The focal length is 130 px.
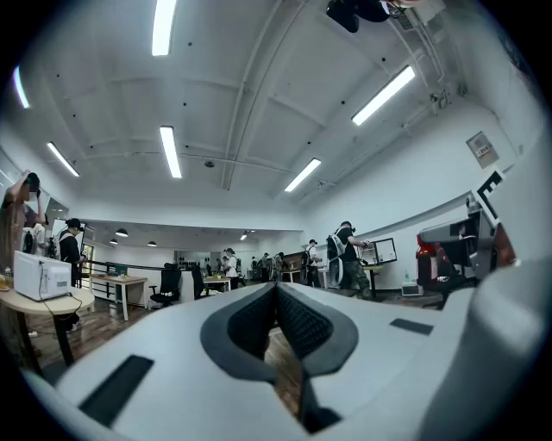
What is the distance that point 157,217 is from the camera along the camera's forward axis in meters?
2.756

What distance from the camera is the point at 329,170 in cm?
335.0

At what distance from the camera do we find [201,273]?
2.842 metres

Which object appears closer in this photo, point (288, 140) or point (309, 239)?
point (288, 140)

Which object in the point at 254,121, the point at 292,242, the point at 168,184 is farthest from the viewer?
the point at 292,242

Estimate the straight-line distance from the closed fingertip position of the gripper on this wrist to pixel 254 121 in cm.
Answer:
260.2

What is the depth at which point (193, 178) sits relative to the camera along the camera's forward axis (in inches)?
133.21

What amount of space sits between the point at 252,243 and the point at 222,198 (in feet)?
9.538

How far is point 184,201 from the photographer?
10.507ft

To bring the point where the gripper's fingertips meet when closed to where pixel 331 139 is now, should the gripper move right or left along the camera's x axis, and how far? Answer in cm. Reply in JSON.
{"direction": "right", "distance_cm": 118.2}

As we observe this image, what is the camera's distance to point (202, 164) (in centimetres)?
295.0

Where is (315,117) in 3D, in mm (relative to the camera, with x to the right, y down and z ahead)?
(708, -1846, 1938)

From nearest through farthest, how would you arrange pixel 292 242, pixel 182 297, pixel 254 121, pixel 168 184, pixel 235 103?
pixel 235 103
pixel 254 121
pixel 182 297
pixel 168 184
pixel 292 242

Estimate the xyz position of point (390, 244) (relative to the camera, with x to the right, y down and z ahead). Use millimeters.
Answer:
(2219, 475, 2031)

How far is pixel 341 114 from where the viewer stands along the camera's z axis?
183.6cm

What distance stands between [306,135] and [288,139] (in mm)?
388

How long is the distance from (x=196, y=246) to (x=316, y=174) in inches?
208.43

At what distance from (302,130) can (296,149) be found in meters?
0.507

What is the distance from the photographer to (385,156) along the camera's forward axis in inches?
90.03

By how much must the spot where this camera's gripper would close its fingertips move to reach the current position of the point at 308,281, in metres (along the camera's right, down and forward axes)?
(0.942, 1.751, 3.441)

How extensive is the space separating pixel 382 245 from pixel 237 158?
355.9 centimetres

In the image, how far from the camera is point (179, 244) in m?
4.697

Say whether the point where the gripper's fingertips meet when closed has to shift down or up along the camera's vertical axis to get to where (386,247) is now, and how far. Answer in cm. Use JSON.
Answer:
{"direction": "down", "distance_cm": 48.5}

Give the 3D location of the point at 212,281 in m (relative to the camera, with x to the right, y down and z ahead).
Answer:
(-1.638, 1.598, 3.006)

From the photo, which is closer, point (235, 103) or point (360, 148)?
point (235, 103)

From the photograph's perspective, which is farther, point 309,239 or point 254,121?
point 309,239

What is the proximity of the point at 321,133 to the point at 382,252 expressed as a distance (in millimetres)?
2651
